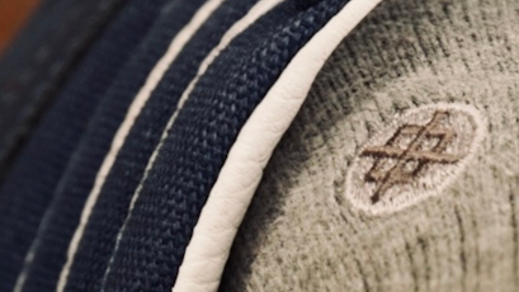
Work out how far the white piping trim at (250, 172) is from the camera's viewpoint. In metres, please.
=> 0.308
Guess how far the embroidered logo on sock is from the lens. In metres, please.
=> 0.307
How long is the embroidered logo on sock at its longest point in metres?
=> 0.021
